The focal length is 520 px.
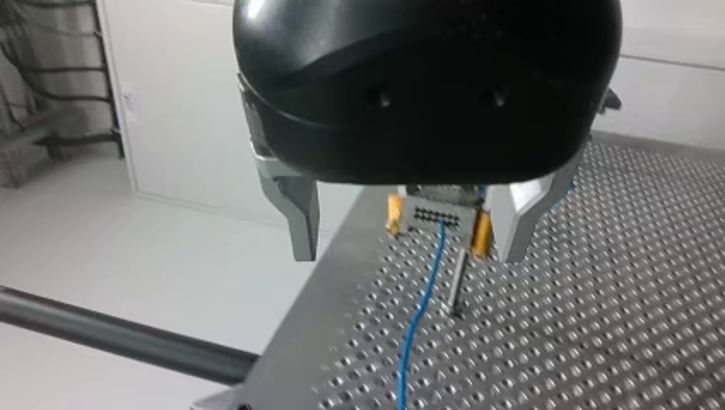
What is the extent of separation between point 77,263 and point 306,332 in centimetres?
134.5

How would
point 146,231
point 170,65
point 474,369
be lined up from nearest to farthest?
point 474,369, point 170,65, point 146,231

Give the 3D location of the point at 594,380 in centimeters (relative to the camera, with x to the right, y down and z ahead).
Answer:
(17.2, 12.4, 39.6)

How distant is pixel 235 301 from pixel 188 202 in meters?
0.499

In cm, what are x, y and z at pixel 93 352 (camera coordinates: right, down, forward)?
(-65.3, 32.6, 124.7)

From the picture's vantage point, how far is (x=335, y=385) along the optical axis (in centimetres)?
37.1

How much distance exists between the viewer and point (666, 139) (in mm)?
1247

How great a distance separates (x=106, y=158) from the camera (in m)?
2.035

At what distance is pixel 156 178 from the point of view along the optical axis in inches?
68.71

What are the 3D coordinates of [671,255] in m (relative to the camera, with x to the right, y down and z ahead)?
(0.322, 0.041, 0.553)

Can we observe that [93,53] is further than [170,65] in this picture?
Yes

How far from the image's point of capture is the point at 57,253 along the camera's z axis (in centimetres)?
153.4

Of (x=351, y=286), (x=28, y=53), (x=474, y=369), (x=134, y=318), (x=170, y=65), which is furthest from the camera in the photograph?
(x=28, y=53)

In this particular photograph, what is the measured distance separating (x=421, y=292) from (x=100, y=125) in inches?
73.31

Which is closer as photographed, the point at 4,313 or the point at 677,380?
the point at 677,380

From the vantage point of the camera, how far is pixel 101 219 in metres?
1.690

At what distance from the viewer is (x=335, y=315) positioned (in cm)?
43.1

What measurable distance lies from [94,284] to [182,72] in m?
0.644

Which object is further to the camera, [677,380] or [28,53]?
[28,53]

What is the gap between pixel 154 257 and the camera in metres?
1.553

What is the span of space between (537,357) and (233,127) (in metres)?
1.322

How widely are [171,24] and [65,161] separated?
2.888ft

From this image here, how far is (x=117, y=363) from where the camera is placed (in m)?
1.228
